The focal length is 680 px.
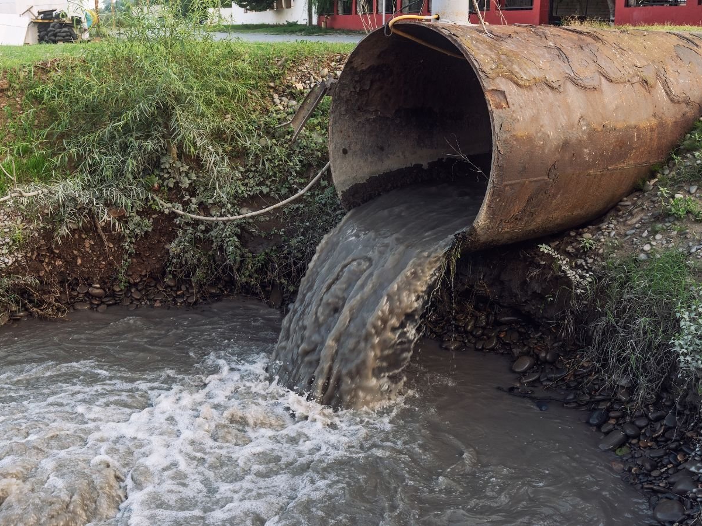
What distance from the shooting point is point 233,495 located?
3.94 metres

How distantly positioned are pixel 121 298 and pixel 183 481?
119 inches

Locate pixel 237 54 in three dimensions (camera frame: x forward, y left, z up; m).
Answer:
(7.35, 1.23, 2.27)

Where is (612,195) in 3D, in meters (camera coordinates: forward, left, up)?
(5.36, -2.04, 0.53)

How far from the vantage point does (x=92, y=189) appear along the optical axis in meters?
6.39

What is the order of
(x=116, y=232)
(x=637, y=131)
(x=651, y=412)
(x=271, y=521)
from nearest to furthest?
(x=271, y=521) → (x=651, y=412) → (x=637, y=131) → (x=116, y=232)

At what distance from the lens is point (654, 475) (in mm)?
4039

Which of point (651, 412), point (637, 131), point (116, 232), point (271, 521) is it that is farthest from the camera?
point (116, 232)

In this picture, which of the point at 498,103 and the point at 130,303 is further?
the point at 130,303

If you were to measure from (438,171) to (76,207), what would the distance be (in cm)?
342

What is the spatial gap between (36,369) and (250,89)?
11.9 feet

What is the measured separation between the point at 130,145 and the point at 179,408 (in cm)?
290

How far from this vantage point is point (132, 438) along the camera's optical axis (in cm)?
444

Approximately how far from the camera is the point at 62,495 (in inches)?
151

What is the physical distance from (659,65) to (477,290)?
2312mm

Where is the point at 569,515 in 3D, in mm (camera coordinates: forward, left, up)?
(3798, -1208, -1397)

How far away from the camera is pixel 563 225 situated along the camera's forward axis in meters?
5.20

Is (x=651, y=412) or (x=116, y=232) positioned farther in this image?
(x=116, y=232)

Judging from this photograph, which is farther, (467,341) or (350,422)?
(467,341)

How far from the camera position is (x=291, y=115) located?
7205 mm

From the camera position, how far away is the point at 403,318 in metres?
4.82

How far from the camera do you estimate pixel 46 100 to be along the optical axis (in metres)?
7.02

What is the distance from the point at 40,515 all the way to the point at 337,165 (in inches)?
140
